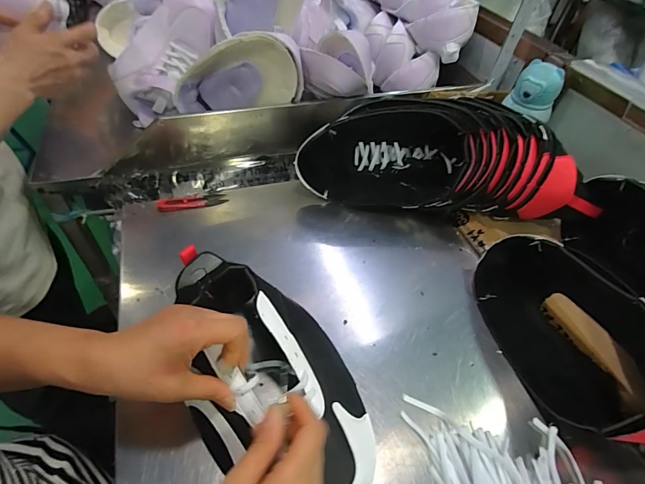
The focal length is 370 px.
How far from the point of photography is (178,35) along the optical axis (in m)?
0.618

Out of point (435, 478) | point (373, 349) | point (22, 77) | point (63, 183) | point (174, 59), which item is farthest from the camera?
point (174, 59)

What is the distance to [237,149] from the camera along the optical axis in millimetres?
622

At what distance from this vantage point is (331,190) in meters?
0.597

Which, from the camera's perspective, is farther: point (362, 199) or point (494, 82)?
point (494, 82)

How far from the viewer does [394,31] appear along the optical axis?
755mm

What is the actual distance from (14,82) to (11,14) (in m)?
0.114

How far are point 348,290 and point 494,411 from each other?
0.695 feet

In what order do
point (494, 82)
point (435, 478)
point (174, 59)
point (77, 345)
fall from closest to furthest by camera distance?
1. point (77, 345)
2. point (435, 478)
3. point (174, 59)
4. point (494, 82)

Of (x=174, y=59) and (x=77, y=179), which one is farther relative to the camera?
(x=174, y=59)

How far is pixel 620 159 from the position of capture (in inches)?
22.09

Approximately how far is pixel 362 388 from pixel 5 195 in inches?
23.00

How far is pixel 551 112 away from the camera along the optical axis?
2.001ft

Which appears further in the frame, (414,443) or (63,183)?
(63,183)

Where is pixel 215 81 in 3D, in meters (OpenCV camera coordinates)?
(-0.173, -0.260, 0.592)

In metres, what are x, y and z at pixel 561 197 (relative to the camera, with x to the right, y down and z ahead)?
(0.345, -0.064, 0.528)

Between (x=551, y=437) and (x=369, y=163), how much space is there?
0.429m

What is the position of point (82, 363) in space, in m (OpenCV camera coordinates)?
(-0.183, 0.093, 0.279)

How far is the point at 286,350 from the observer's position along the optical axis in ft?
1.136

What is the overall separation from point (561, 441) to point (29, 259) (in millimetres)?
740

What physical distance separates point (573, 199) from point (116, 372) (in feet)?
1.963

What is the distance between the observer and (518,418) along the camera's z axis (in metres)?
0.395

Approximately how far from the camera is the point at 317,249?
54.1 cm
